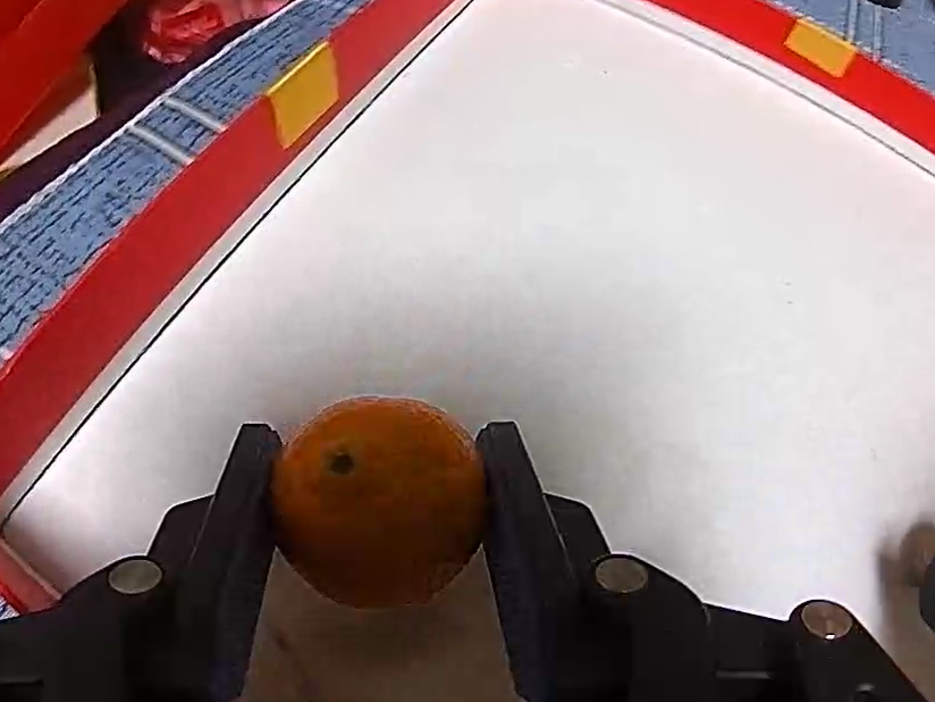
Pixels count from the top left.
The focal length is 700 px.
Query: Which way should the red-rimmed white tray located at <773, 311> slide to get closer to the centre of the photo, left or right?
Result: left
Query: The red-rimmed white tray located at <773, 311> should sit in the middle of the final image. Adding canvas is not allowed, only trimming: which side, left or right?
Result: left
